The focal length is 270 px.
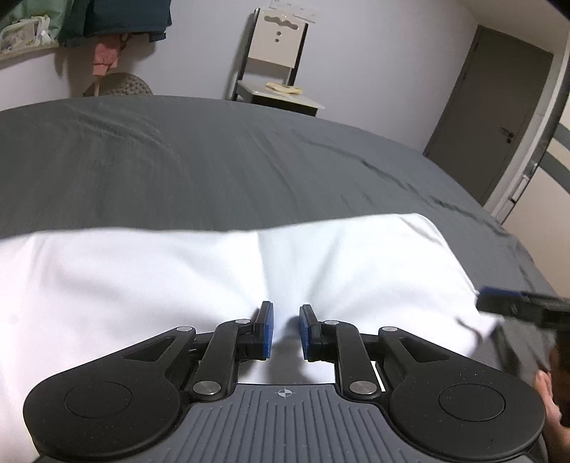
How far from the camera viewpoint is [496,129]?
5.390 ft

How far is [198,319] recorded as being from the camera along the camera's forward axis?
13.2 centimetres

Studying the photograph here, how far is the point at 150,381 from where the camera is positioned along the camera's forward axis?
0.198 ft

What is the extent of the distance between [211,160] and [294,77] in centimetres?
149.7

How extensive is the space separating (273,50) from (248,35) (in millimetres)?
182

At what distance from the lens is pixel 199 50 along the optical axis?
1.169m

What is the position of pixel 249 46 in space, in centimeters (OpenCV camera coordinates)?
(-19.2, -113.4, 118.5)

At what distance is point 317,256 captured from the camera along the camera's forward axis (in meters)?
0.188

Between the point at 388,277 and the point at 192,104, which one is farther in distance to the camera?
the point at 192,104

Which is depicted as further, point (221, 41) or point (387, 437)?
point (221, 41)

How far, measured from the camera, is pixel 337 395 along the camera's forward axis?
61 millimetres

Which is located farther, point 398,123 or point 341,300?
point 398,123

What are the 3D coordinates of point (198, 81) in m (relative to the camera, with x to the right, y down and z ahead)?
(-0.499, -0.983, 1.300)

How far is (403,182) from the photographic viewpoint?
38.6cm

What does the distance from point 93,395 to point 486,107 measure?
2.801 meters

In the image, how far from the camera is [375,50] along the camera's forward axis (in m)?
1.465

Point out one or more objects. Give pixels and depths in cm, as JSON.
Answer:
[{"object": "grey door", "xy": [495, 107], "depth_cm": 158.3}, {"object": "dark grey bed", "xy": [232, 167], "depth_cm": 25.9}, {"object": "white folded garment", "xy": [160, 281], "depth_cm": 14.1}]

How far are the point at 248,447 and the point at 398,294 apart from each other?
0.523ft
